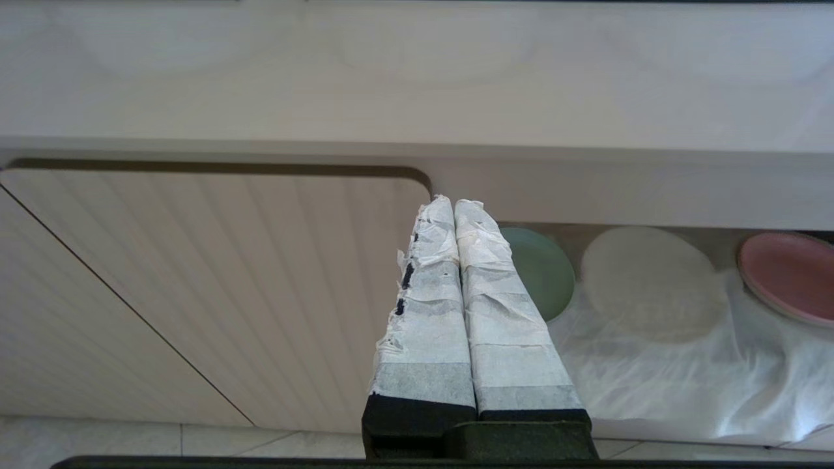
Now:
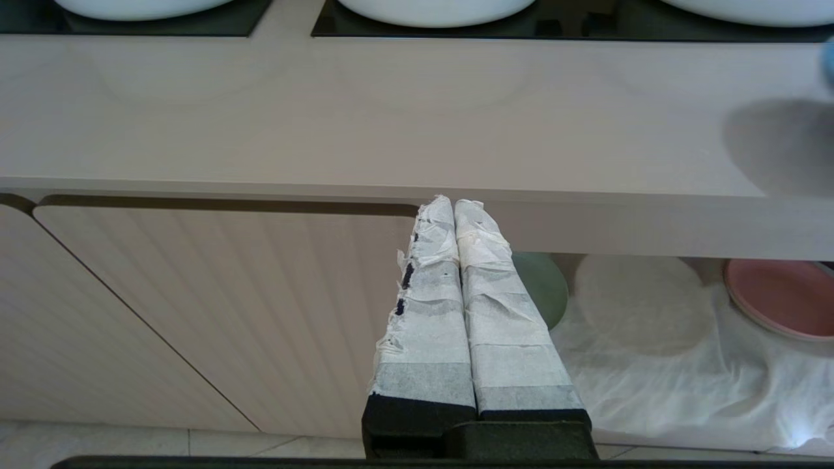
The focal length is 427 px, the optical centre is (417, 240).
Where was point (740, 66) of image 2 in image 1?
[763, 26]
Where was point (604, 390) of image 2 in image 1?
[612, 379]
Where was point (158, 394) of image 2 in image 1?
[147, 385]
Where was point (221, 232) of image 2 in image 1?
[205, 199]
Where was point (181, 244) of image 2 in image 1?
[162, 214]
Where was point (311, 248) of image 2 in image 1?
[302, 217]
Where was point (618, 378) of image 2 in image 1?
[628, 367]
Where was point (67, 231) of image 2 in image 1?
[38, 200]
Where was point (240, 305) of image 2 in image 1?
[228, 285]
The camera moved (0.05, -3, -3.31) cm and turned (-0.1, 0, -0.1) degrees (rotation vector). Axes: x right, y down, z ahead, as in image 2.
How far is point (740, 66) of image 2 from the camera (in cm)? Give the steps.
In image 1: (763, 26)
Lens distortion: small
Corrected for the turn = (763, 26) rotated by (0.1, 0, 0.1) degrees = (764, 26)
Disparity in y = 26 - 66 = -40 px
Pixels from centre = 26 - 240 = -214 px
Depth = (focal length * move down - pixels from centre * move ahead) / disparity = (427 * (-3) - (-214) * (-3.31)) / (-40) = (-1281 - 708.34) / (-40) = -1989.34 / (-40) = 49.7 cm
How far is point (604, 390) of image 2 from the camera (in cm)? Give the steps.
In image 1: (612, 379)
Lens distortion: small
Corrected for the turn = (612, 379) rotated by (0.1, 0, 0.1) degrees = (612, 379)
Disparity in y = 379 - 390 = -11 px
Pixels from centre = 379 - 240 = 139 px
Depth = (focal length * move down - pixels from centre * move ahead) / disparity = (427 * (-3) - 139 * (-3.31)) / (-11) = (-1281 - (-460.09)) / (-11) = -820.91 / (-11) = 74.6 cm
